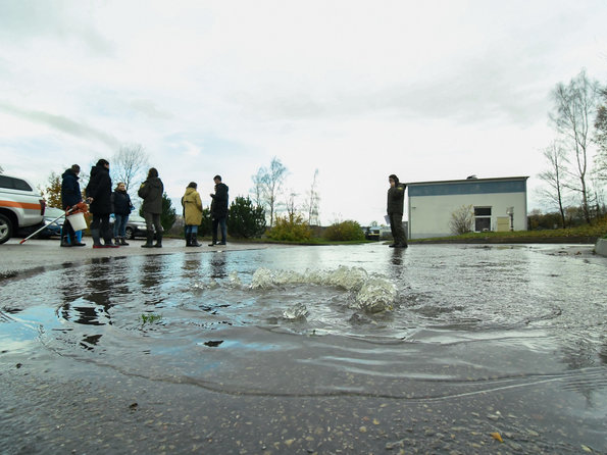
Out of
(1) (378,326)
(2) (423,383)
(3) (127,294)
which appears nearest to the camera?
(2) (423,383)

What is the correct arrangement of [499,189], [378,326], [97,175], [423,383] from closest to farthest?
1. [423,383]
2. [378,326]
3. [97,175]
4. [499,189]

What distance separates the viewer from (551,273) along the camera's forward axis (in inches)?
160

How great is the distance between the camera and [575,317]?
201 centimetres

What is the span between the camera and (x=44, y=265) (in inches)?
200

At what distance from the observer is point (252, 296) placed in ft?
9.03

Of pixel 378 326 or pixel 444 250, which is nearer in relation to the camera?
pixel 378 326

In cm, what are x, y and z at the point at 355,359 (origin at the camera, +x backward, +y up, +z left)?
(-141, -52, -21)

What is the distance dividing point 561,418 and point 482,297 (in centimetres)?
183

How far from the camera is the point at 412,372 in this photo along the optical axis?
127cm

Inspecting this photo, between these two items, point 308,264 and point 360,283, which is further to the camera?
point 308,264

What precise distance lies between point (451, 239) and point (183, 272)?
16428 mm

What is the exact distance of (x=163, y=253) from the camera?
7.74 meters

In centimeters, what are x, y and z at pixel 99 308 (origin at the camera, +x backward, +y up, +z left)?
(-234, -52, 130)

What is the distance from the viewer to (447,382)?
120 centimetres

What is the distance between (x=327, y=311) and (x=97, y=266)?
13.6 ft

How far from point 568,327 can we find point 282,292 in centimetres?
190

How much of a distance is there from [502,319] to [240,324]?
1468 mm

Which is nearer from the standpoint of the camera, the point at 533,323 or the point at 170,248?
the point at 533,323

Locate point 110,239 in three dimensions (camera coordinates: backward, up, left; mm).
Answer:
(-9596, -312, 5032)

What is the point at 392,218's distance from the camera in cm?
1007

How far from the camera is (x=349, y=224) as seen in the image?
30462 mm

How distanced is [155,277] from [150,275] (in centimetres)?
23
